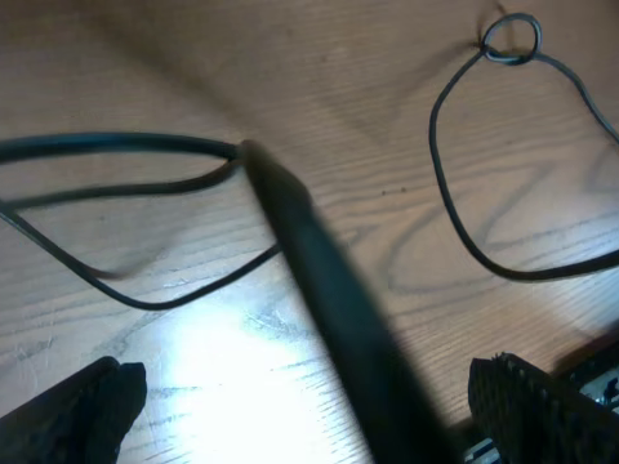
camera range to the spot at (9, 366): 9 inches
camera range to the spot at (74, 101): 9 inches
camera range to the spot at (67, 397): 3 inches
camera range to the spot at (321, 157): 12 inches
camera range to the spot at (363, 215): 12 inches
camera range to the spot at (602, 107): 15 inches
